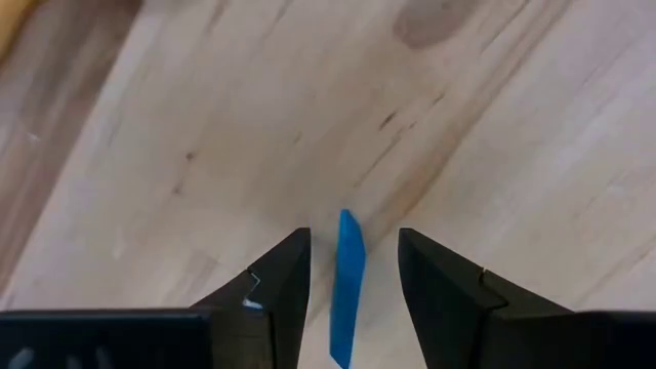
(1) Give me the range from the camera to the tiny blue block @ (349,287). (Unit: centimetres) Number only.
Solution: 11.9
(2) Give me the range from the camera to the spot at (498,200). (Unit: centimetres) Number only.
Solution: 11.1
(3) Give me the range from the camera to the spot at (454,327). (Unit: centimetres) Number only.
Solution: 6.9
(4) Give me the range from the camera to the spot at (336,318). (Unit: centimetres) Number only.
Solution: 12.3
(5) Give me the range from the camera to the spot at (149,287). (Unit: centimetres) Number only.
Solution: 11.9
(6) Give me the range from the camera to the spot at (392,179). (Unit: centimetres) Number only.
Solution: 10.8
